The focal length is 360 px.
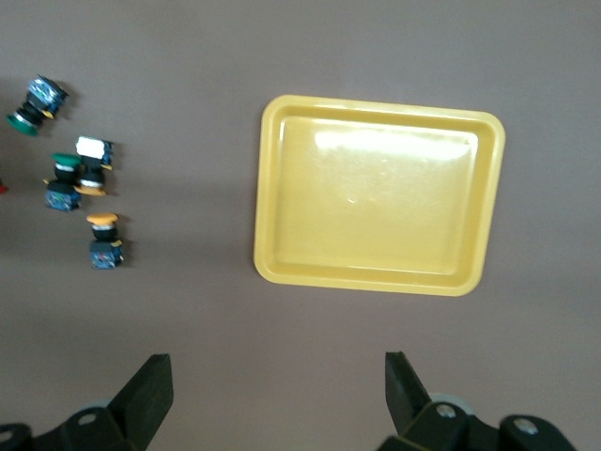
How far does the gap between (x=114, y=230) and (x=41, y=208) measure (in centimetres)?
12.1

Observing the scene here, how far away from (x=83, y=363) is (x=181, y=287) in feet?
0.705

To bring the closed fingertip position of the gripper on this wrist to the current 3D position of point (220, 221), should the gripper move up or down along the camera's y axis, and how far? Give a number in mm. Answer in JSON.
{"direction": "up", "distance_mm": 68}

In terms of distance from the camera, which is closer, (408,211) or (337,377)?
(408,211)

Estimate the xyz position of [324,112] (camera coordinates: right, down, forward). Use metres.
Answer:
(0.030, -0.157, 0.499)

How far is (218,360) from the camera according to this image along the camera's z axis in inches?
22.97

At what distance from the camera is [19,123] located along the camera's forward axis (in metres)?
0.488

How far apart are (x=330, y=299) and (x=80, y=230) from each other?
1.298 ft

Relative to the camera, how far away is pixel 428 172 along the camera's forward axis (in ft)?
1.734

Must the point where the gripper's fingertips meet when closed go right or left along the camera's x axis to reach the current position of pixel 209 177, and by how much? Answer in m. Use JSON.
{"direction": "left", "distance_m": 0.125}

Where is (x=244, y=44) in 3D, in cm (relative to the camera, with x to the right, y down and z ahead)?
(-8.0, -25.1, 49.8)

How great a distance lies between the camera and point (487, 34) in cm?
49.3

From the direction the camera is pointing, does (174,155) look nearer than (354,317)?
Yes

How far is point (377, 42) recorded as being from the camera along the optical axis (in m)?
0.496

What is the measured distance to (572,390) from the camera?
0.589 meters

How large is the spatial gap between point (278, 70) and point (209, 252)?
28.1 cm

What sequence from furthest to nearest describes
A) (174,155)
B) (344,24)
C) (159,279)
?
(159,279)
(174,155)
(344,24)

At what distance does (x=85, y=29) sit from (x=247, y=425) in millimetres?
647

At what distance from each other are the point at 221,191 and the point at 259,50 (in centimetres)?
20.4

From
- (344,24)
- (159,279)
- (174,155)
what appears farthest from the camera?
(159,279)

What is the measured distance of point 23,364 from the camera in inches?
23.12

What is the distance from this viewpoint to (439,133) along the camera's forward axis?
0.518m

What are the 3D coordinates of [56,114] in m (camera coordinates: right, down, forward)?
(-0.353, -0.162, 0.517)

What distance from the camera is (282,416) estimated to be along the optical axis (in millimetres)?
600

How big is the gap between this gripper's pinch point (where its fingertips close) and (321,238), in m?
0.388

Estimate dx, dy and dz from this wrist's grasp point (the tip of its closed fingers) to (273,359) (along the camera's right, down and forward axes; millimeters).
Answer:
(-36, 153, 418)

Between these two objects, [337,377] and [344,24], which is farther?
[337,377]
